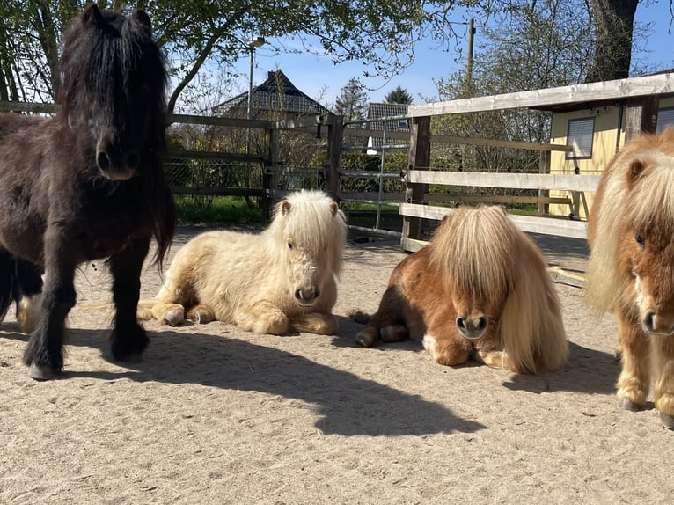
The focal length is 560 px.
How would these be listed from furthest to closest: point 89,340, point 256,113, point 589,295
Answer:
point 256,113 > point 89,340 > point 589,295

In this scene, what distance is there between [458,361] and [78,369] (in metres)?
2.63

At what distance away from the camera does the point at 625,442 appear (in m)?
2.83

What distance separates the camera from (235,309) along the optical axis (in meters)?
5.23

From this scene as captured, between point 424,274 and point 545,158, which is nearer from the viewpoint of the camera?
point 424,274

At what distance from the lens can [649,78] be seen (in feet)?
18.0

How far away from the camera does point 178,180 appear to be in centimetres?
1326

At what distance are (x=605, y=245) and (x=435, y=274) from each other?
5.64ft

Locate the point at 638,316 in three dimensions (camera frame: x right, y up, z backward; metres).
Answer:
(1.64, -0.35, -3.04)

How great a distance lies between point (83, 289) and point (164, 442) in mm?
4288

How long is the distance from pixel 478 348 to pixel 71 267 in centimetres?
282

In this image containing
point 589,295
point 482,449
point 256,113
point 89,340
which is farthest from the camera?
point 256,113

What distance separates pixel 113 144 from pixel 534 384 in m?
3.00

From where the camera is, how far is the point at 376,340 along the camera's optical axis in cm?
475

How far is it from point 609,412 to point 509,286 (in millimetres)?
969

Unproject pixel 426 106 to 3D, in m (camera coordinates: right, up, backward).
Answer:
(1.47, 2.41, -9.19)

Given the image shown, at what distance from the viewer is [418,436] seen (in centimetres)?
286

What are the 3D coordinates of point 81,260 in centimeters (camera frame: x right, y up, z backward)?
(-160, -5, -349)

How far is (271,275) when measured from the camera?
5207mm

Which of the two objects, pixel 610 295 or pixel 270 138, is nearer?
pixel 610 295

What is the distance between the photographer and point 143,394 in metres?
3.32

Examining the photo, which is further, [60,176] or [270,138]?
[270,138]

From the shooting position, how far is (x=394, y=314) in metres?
5.01
